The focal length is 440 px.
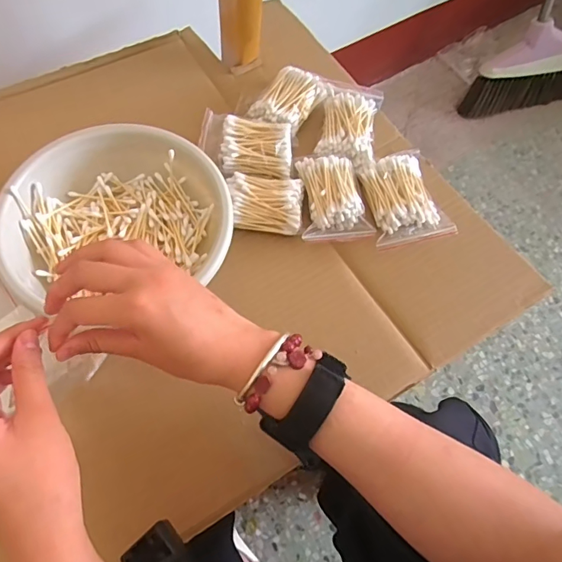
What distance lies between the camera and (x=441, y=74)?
116.3cm

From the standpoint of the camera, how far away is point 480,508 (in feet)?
0.827

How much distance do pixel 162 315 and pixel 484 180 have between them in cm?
100.1

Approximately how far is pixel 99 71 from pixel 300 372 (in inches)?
18.10

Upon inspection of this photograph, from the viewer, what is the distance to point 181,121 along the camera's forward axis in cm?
52.4

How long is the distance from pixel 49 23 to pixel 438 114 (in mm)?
886

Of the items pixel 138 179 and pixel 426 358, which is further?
pixel 138 179

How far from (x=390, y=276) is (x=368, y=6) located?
3.259ft

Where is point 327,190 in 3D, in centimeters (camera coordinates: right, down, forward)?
(4.6, -9.0, 43.6)

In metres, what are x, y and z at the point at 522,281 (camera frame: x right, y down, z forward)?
(0.231, 0.000, 0.419)

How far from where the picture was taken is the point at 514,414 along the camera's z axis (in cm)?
82.4

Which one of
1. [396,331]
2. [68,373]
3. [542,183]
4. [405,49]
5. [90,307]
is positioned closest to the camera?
[90,307]

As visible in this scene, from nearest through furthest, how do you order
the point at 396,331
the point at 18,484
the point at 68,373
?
the point at 18,484, the point at 68,373, the point at 396,331

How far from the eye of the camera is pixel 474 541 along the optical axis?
25.0cm

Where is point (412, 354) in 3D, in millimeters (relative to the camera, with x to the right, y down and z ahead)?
(118, 66, 394)

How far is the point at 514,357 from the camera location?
87.3cm

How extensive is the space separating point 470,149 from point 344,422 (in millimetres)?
999

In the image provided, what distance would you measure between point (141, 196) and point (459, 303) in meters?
0.325

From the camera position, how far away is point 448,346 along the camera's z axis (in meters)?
0.396

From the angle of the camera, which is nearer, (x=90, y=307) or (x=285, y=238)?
(x=90, y=307)

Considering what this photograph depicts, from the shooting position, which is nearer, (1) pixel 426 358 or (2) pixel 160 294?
(2) pixel 160 294

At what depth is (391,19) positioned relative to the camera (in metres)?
1.095

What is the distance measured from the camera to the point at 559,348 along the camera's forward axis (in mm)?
887
